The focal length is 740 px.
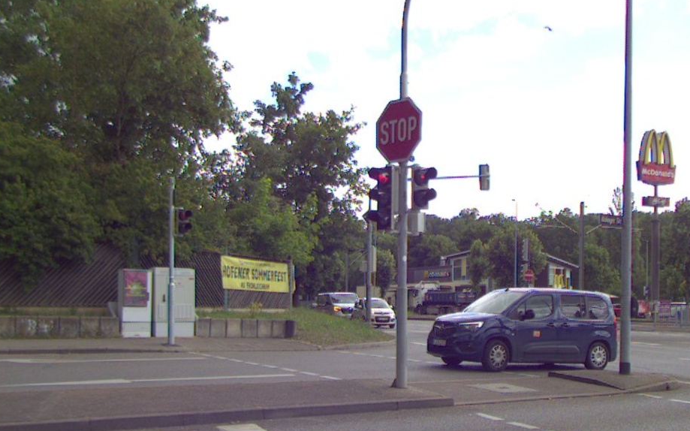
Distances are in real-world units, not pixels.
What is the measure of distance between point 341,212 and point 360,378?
3058 cm

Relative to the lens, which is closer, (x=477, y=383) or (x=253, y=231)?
(x=477, y=383)

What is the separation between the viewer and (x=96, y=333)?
1846 cm

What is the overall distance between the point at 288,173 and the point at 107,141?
18.6 m

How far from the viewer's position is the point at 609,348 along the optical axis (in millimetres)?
16303

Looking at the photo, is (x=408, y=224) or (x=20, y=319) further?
(x=20, y=319)

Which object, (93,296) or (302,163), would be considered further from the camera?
(302,163)

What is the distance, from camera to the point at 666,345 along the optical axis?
21375 millimetres

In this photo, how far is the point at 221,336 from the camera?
1970cm

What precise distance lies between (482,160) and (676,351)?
41.0 ft

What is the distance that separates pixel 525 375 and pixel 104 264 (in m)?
12.3

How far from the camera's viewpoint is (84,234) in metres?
18.9

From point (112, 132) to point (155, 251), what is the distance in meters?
4.15

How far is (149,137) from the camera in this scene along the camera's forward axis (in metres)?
25.6

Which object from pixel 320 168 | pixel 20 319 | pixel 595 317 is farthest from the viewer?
pixel 320 168

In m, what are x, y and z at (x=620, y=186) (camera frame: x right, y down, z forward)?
(5.25, -0.51, 14.08)

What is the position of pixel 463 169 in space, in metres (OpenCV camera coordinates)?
(4.74, -1.72, 29.64)

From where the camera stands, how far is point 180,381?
36.5 ft

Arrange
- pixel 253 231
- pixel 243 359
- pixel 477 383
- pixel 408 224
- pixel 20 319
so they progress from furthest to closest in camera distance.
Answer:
pixel 253 231 > pixel 20 319 > pixel 243 359 > pixel 477 383 > pixel 408 224

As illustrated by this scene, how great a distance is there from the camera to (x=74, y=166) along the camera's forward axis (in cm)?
2228

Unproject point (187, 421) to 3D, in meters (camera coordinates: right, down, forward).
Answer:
(-1.75, 2.19, 8.05)

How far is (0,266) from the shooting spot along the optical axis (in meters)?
18.8

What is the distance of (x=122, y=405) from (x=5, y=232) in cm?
1154
